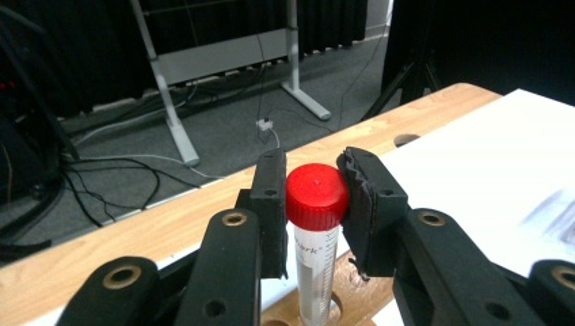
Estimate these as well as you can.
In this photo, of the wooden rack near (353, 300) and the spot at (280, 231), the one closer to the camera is the spot at (280, 231).
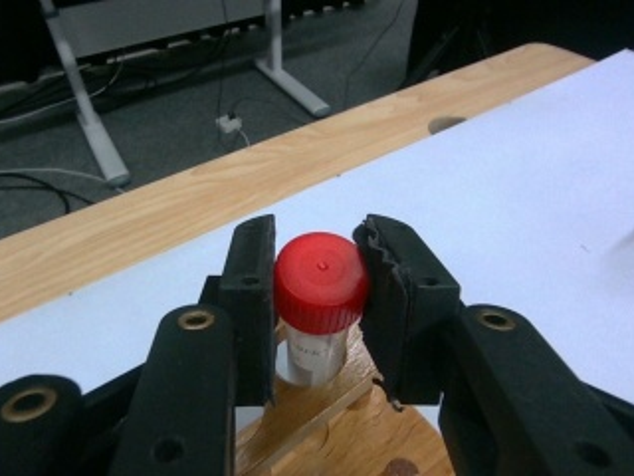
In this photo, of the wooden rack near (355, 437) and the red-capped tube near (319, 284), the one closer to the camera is the red-capped tube.
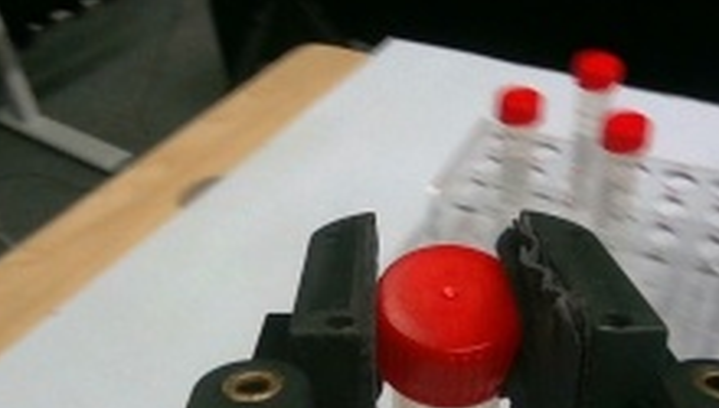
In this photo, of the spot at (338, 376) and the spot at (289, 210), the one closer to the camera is the spot at (338, 376).
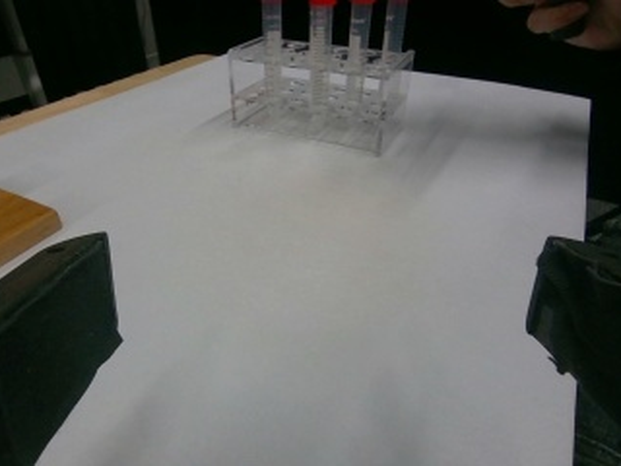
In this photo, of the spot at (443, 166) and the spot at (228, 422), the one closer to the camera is the spot at (228, 422).
